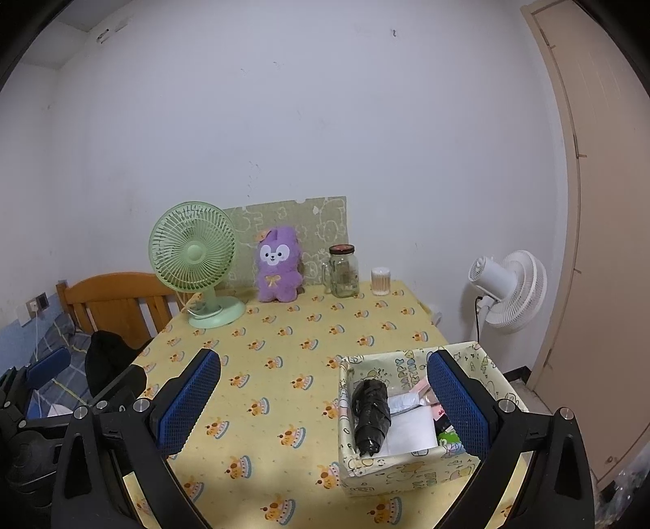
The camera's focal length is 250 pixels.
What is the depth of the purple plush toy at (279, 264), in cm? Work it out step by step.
Physical size ≈ 22.4 cm
Edge pixels: (279, 226), (279, 301)
Size in pixels = 301 - 226 = 75 px
Depth = focal length × physical size / size in pixels = 250 × 22.4 / 75 = 74.7 cm
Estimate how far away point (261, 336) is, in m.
0.55
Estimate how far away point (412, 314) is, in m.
0.58
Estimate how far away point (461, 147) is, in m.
0.67
